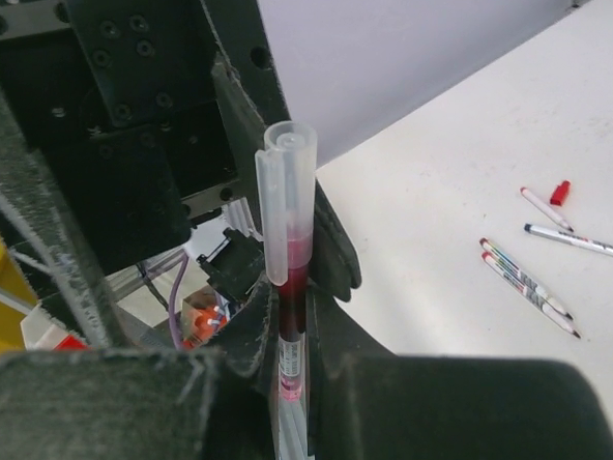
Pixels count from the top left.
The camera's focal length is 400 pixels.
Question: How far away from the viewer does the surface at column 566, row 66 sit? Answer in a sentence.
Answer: The surface at column 566, row 66 sits 64.1 centimeters from the camera.

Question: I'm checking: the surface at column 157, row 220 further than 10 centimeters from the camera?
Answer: Yes

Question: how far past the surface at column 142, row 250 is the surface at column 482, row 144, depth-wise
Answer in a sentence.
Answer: Seen from the camera, the surface at column 482, row 144 lies further off than the surface at column 142, row 250 by about 46.2 centimeters.

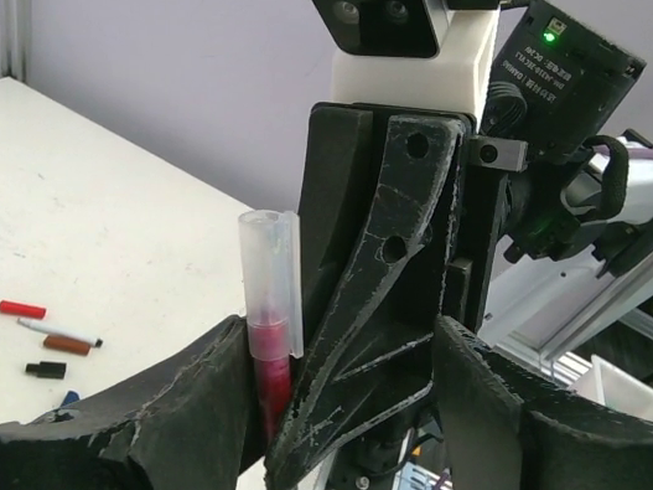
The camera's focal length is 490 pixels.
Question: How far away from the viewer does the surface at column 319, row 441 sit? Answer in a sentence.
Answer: The surface at column 319, row 441 sits 14.9 centimeters from the camera.

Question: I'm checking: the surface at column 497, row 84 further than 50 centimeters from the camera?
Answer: No

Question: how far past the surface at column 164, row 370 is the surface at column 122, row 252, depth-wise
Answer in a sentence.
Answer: Seen from the camera, the surface at column 122, row 252 lies further off than the surface at column 164, row 370 by about 52.6 centimeters.

